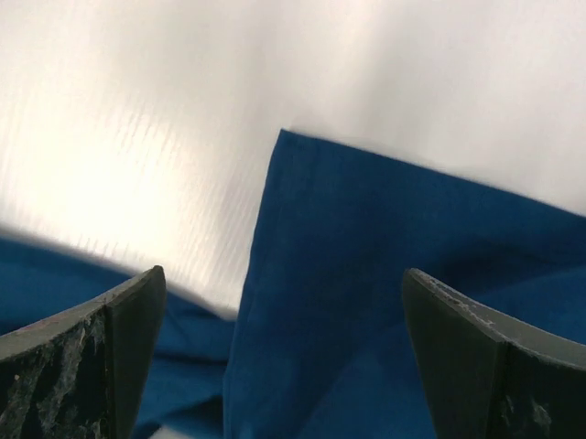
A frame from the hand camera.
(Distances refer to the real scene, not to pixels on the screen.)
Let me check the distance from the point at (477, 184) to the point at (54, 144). Measured in 3D, the distance from the point at (477, 184) to the point at (54, 144) is 21.1 centimetres.
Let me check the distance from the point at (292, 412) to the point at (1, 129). Measured in 3D, the distance from the point at (292, 412) to the point at (1, 129) is 20.9 centimetres.
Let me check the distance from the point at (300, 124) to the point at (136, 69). Measured in 3D, the distance from the point at (300, 124) to the point at (136, 69) is 8.6 centimetres.
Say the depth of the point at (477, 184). Relative to the camera, the point at (477, 184) sits at a depth of 18.5 centimetres.
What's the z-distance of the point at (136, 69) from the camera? The point at (136, 69) sits 19.5 centimetres from the camera.
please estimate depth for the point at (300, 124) In this image, the depth of the point at (300, 124) is roughly 19.0 centimetres.
